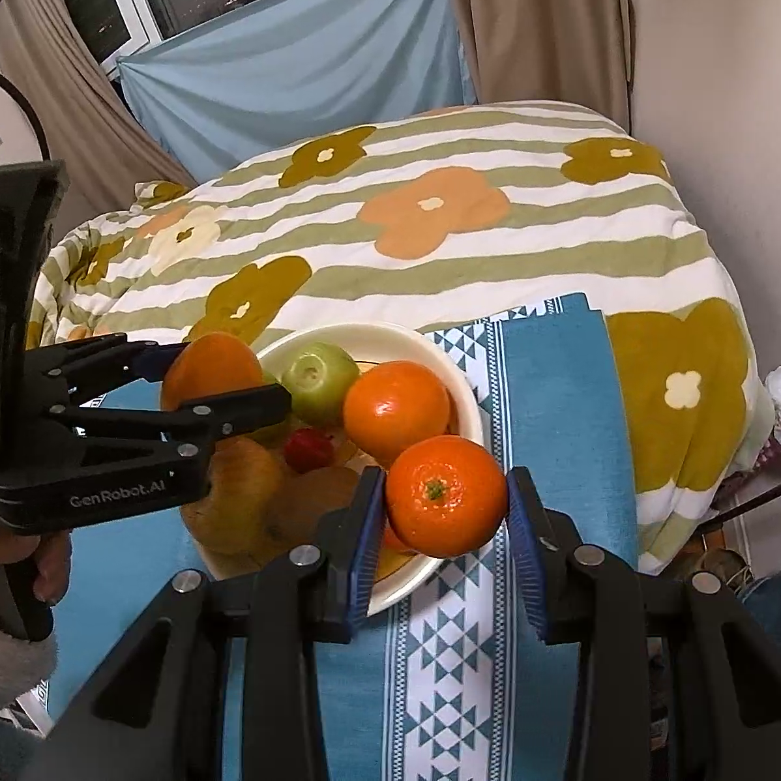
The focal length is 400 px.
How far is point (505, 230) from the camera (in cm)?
63.4
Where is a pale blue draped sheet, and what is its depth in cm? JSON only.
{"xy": [360, 44], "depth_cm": 97.8}
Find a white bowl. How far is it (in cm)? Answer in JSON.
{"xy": [368, 341], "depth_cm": 27.3}
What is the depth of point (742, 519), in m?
0.67
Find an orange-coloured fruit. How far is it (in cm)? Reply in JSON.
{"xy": [447, 487], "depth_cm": 10.3}
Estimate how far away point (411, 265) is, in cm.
63.8
